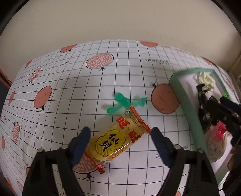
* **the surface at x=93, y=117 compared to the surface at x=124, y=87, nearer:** the surface at x=93, y=117
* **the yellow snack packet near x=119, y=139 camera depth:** 11 cm
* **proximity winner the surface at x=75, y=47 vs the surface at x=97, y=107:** the surface at x=97, y=107
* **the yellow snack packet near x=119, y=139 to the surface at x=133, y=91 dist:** 9 cm
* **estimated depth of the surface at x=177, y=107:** 16 cm
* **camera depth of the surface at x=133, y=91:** 17 cm
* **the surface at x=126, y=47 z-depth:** 24 cm
